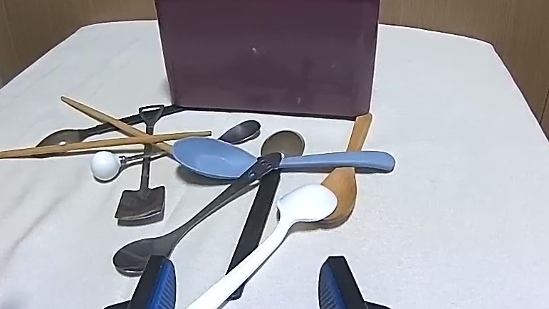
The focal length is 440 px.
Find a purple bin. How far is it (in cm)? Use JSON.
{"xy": [246, 43], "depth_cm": 34.3}
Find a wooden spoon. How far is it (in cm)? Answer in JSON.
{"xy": [341, 181], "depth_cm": 28.7}
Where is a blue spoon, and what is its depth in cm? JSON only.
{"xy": [211, 158], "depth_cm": 30.4}
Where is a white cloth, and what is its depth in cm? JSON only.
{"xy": [476, 242], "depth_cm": 24.0}
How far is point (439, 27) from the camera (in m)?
0.521
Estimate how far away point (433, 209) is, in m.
0.267
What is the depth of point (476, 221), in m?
0.254
